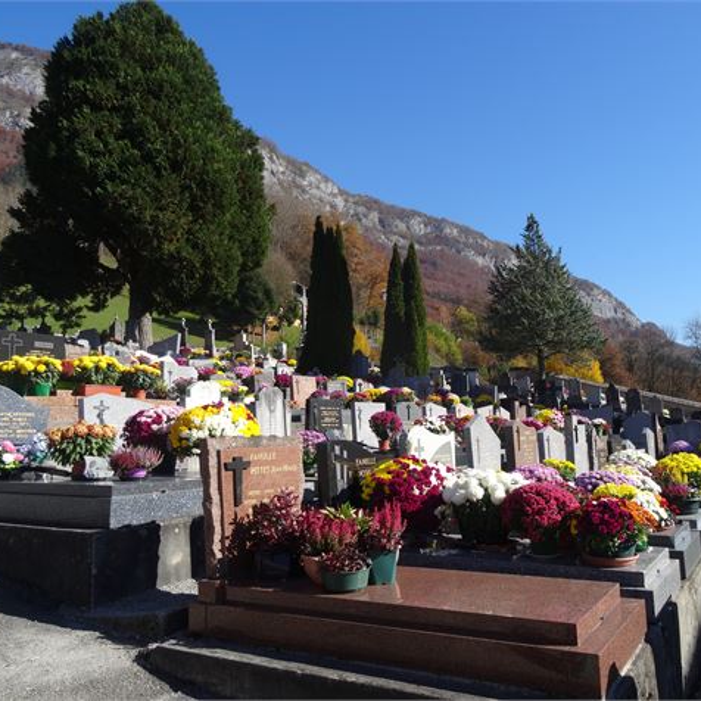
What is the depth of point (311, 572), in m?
5.070
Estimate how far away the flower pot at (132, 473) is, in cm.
749.4
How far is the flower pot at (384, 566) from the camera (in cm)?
514.1
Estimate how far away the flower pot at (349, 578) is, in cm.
493.0
